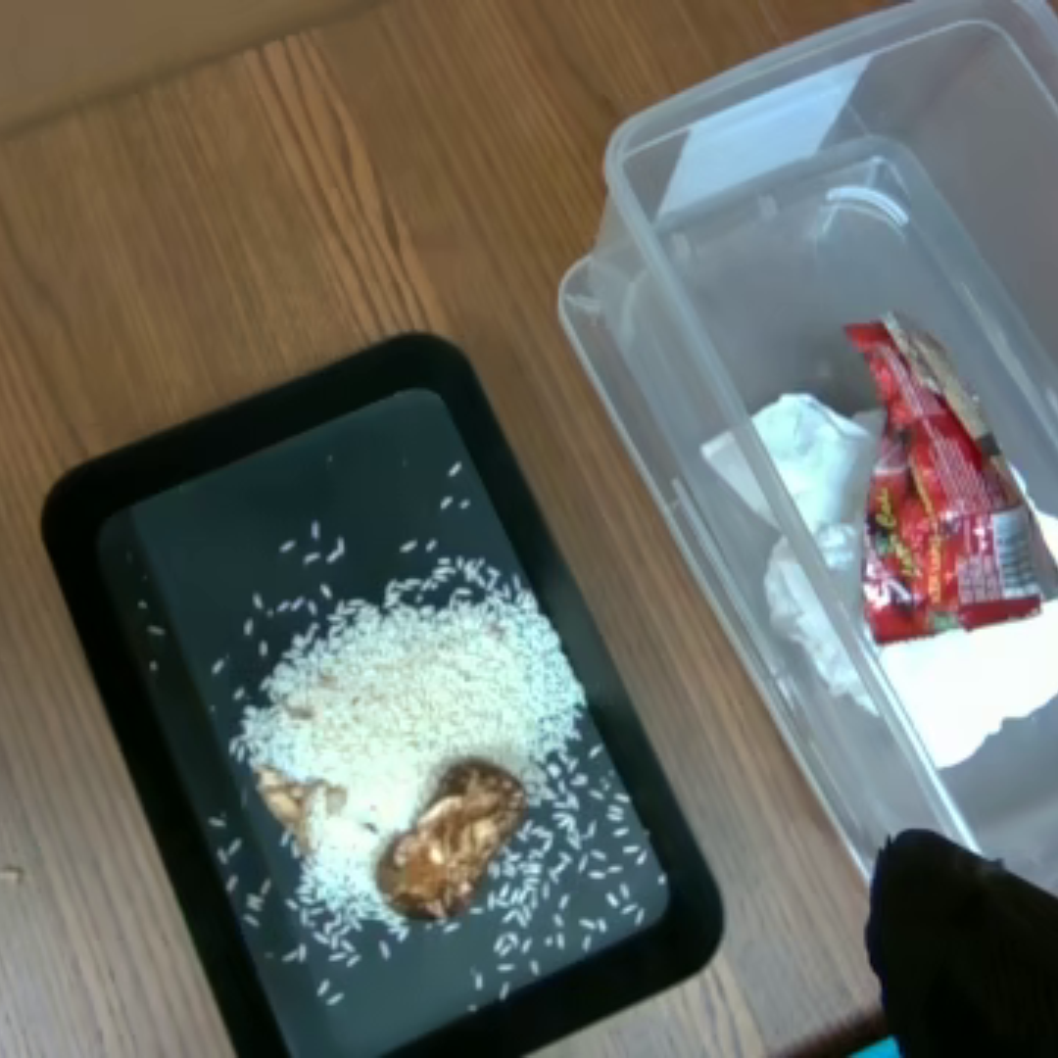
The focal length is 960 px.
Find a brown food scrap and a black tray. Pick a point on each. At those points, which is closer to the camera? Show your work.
Brown food scrap: at (433, 865), depth ≈ 38.0 cm
Black tray: at (362, 451), depth ≈ 42.3 cm
Compare the depths: 38.0 < 42.3
Closer to the camera: brown food scrap
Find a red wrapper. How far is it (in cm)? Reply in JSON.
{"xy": [956, 568], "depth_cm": 35.9}
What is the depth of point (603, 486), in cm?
42.4
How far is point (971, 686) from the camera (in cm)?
38.5
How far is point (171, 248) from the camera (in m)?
0.443
